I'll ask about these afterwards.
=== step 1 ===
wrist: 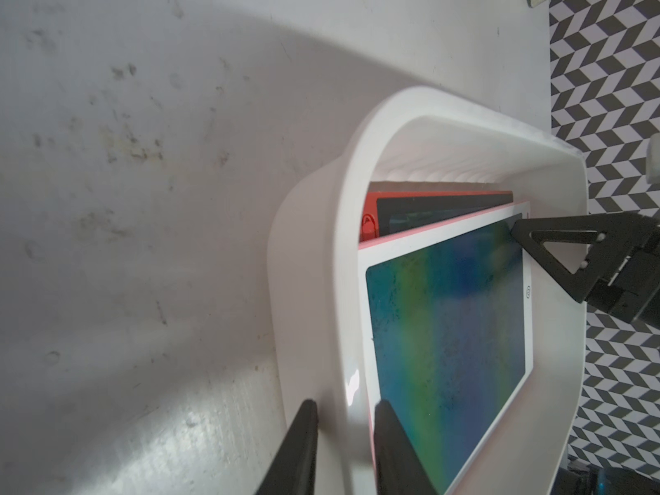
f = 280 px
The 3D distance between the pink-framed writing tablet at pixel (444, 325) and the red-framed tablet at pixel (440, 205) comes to 69 mm.
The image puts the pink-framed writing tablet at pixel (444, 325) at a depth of 168 mm.
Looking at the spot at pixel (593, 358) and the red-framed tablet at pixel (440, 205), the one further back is the spot at pixel (593, 358).
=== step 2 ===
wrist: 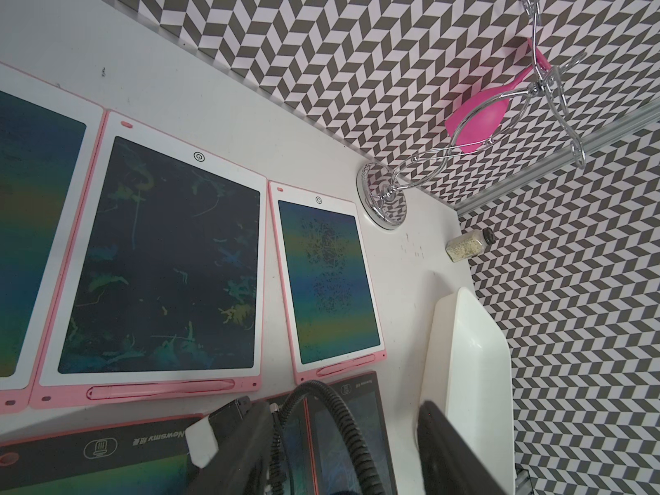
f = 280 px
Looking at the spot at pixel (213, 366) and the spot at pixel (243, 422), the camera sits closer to the spot at pixel (243, 422).
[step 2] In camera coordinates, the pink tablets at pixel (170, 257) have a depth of 312 mm.
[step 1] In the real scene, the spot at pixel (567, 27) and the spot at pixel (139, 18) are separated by 644 mm, point to point.
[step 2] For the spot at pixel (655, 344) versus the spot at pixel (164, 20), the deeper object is the spot at pixel (655, 344).
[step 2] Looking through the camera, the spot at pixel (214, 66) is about 472 mm away.
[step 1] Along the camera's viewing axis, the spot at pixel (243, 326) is 123 mm out.
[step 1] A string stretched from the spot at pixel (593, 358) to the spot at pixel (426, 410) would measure 615 mm.
